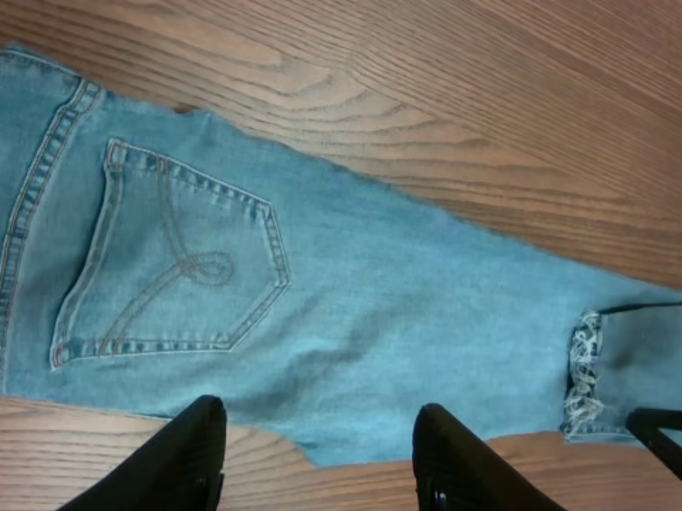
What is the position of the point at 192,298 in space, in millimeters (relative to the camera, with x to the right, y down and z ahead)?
(-102, 30, 311)

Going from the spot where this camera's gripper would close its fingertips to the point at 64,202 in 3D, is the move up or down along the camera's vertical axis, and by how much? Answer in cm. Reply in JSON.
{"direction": "up", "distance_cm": 6.4}

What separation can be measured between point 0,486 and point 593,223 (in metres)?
0.540

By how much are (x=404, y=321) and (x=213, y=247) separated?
167 mm

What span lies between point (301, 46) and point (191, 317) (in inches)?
7.98

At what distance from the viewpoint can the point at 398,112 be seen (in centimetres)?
35.6

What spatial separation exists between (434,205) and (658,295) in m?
0.298

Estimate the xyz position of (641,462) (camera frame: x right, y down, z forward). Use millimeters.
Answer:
(368, 254, 575)

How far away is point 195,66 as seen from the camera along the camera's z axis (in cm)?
29.8

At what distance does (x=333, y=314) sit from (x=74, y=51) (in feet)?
0.804

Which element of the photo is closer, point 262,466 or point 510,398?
point 262,466

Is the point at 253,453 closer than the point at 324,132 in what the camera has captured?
No

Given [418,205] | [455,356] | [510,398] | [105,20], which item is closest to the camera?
[105,20]

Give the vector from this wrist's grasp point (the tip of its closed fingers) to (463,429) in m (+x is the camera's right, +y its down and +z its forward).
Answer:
(0.026, -0.004, -0.016)

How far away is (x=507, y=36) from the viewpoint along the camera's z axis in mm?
375

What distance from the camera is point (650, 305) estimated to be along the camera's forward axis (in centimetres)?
49.4

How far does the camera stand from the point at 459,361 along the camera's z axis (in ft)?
1.355

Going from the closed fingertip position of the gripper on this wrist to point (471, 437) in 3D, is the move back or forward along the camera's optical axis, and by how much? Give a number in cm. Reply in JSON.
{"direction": "back", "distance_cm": 1.9}

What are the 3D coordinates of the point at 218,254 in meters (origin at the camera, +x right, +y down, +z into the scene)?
(-0.085, 0.000, 0.315)

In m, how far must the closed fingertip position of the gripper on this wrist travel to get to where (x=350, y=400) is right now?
0.279

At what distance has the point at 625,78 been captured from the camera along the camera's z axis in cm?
42.8

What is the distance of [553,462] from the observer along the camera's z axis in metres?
0.516

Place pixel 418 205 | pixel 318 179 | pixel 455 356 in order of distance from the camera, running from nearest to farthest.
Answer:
pixel 318 179 → pixel 418 205 → pixel 455 356

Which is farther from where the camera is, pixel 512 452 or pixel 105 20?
pixel 512 452

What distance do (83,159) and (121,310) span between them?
97mm

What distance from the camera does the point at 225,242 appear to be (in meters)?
0.315

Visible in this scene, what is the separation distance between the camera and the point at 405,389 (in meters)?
0.386
